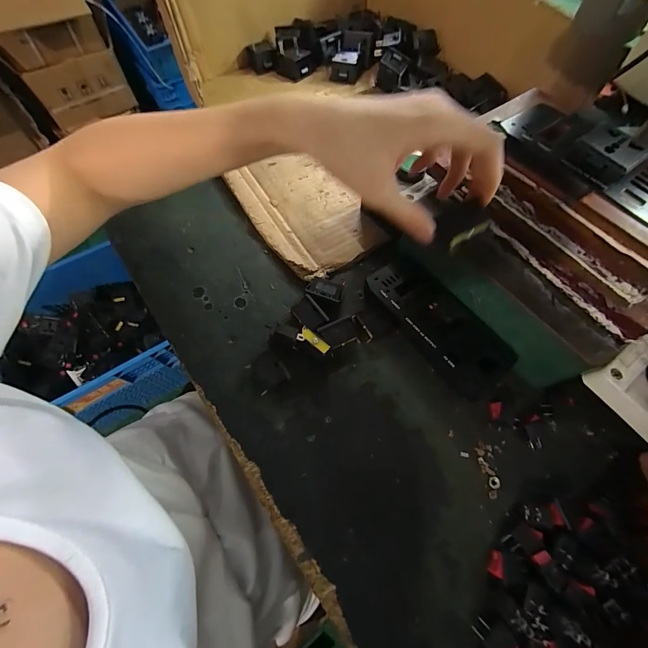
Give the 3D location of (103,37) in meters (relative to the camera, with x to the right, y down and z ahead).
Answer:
(-0.749, -0.973, 1.055)

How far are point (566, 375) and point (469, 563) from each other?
160 mm

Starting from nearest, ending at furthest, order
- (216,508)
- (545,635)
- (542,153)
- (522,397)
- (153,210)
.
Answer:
(545,635) < (542,153) < (522,397) < (216,508) < (153,210)

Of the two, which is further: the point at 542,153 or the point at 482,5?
the point at 482,5

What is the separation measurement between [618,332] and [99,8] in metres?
1.575

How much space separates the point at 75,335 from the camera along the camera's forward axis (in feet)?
2.744

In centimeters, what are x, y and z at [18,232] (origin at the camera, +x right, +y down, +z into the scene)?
(-20.6, -6.2, 21.0)

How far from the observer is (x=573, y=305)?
0.239 m

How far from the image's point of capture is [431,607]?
8.32 inches

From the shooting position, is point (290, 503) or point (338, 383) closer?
point (290, 503)

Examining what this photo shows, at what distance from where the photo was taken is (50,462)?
0.185 m

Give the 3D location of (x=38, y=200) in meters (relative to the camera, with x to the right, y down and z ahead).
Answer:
(-0.211, -0.091, 0.230)

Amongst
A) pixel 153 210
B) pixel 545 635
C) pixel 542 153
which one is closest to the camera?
pixel 545 635

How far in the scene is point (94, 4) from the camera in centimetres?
98.3

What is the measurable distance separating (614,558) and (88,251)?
1106 millimetres

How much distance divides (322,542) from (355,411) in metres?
0.098

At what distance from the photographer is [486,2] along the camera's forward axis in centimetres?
37.3

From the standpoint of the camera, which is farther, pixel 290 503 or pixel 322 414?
pixel 322 414

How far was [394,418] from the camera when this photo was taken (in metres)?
0.266

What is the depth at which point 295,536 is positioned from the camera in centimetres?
23.0

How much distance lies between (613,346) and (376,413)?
18.2 cm

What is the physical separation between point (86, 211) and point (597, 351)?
16.14 inches

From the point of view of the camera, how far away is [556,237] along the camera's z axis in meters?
0.237
